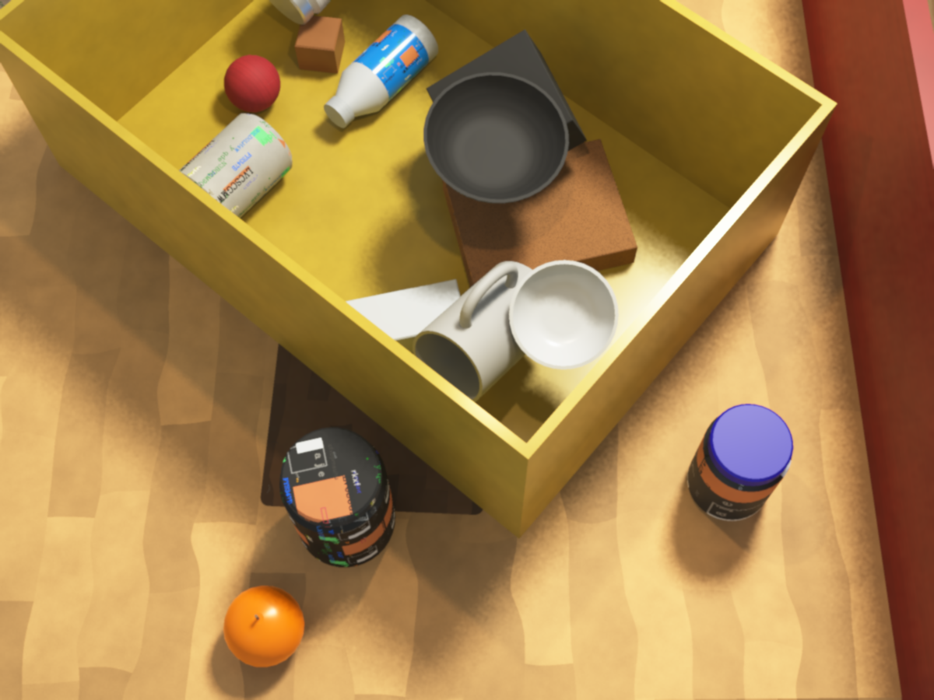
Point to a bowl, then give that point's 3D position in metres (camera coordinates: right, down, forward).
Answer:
(496,138), at (0.026, -0.192, 1.128)

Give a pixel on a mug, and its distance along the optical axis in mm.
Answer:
(475, 334), 1047 mm

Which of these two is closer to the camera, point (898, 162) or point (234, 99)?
point (898, 162)

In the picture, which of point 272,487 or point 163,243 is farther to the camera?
point 163,243

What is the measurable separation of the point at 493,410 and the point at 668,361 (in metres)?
0.169

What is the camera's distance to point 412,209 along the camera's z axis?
4.047 feet

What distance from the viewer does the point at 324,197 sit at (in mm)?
1240

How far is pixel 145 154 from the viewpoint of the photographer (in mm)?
1007

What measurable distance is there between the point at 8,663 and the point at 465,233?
555 millimetres

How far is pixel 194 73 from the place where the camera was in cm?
130.1

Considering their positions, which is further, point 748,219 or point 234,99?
point 234,99

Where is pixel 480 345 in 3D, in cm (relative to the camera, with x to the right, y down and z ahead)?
(1.1, -0.4, 104.5)

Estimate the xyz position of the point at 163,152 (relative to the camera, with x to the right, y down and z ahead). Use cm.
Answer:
(-30.7, -20.0, 126.3)

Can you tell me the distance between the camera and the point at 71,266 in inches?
47.83

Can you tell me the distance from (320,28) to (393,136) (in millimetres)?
134

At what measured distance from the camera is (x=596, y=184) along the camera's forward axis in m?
1.206

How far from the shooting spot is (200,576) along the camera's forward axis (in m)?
1.091

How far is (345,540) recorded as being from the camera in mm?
1009

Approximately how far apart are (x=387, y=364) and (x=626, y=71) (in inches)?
15.90
